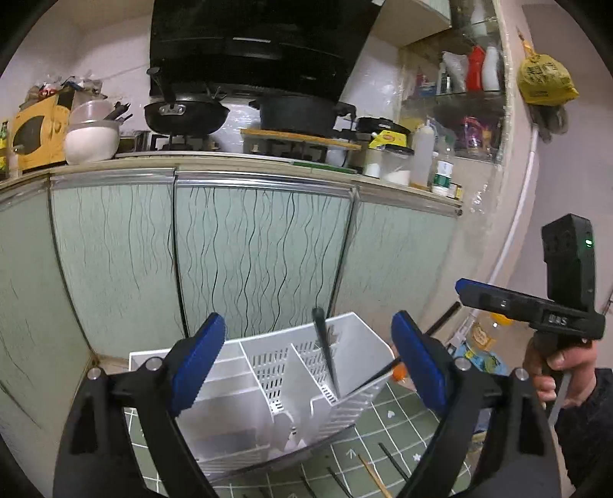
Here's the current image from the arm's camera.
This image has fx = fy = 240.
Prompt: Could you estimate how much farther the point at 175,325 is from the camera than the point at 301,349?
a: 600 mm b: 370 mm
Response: b

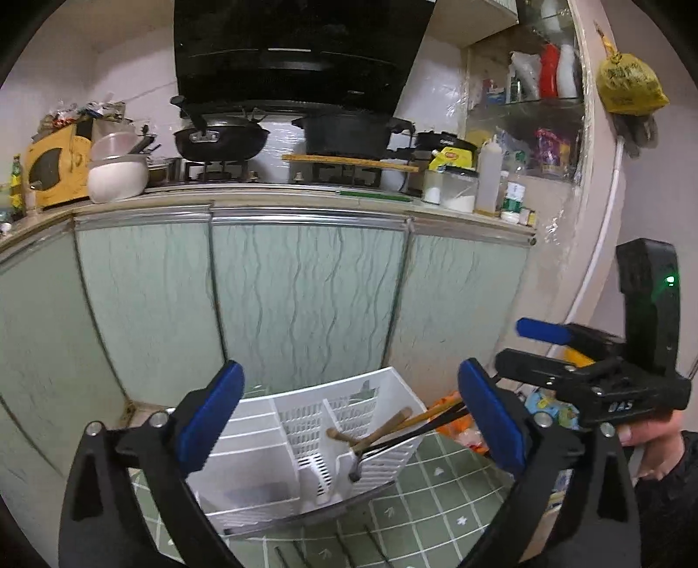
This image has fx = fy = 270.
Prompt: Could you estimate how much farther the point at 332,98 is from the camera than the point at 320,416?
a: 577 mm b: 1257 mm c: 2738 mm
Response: a

